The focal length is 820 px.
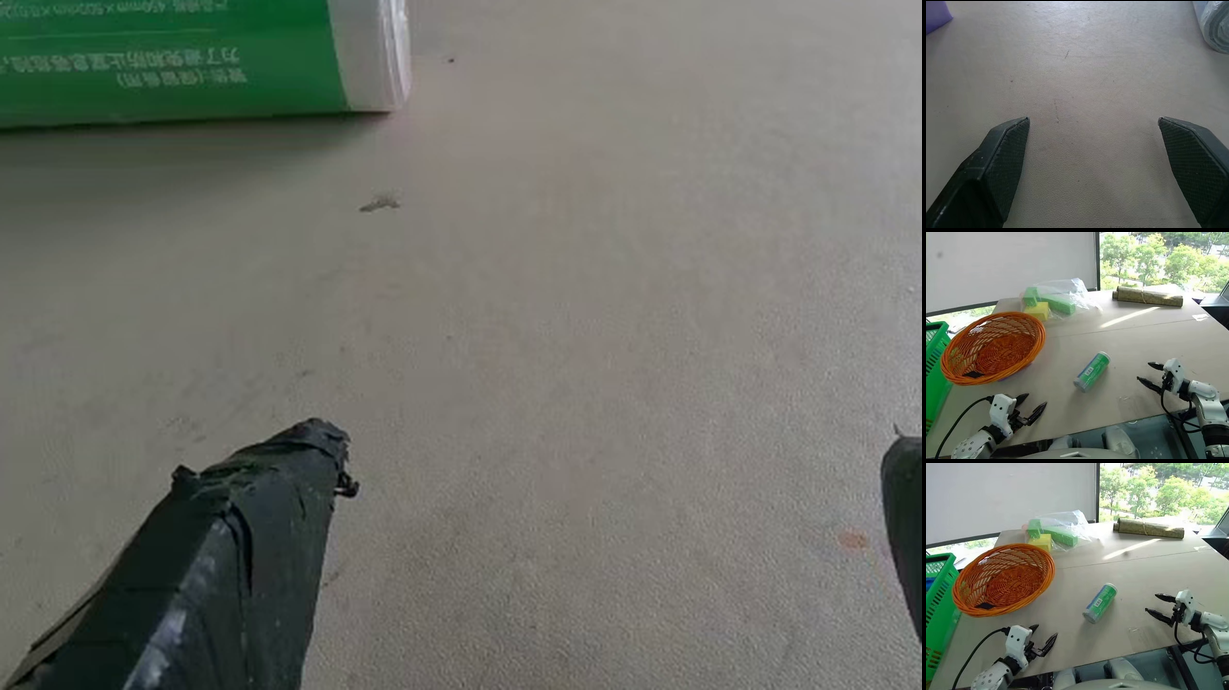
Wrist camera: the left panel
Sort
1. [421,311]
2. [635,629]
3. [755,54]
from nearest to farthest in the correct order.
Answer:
1. [635,629]
2. [421,311]
3. [755,54]

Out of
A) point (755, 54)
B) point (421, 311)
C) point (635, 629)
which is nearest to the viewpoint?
point (635, 629)

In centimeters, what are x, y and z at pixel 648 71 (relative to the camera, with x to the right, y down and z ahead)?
(5.2, -7.6, 22.7)

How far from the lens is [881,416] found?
0.464 ft

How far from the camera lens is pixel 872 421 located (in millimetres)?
141

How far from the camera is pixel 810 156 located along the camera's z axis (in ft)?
0.65

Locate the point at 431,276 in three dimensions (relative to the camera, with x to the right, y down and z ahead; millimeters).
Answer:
(-6, -14, 170)

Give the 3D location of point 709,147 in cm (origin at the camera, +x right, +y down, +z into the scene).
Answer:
(6.2, -4.9, 20.1)

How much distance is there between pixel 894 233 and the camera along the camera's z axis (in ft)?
0.58

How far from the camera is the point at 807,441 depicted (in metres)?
0.14

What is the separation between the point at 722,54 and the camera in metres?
0.23

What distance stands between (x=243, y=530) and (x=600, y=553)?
0.224 feet

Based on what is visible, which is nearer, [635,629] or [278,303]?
[635,629]

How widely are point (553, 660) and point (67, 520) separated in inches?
3.14

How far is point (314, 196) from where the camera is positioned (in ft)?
0.61

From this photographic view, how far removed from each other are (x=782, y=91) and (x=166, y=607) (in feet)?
0.70

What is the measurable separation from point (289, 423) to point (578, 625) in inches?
2.41

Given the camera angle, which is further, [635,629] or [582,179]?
[582,179]

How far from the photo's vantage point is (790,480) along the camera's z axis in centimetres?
13.2

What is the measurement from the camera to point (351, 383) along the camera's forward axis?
150 millimetres

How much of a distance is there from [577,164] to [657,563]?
0.352ft

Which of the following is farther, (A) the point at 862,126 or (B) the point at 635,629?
(A) the point at 862,126

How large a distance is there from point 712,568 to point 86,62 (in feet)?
0.54
